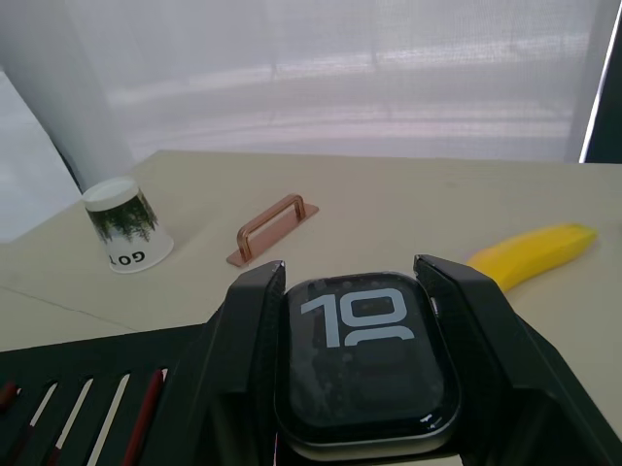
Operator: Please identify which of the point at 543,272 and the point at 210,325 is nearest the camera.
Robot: point at 210,325
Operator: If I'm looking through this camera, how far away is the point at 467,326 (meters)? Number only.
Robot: 0.066
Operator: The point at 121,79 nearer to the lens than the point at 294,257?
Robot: no
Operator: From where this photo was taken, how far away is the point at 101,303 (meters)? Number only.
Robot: 0.394
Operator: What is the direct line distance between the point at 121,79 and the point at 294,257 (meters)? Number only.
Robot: 0.776
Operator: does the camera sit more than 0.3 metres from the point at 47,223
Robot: yes
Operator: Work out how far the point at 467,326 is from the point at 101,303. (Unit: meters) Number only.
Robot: 0.413
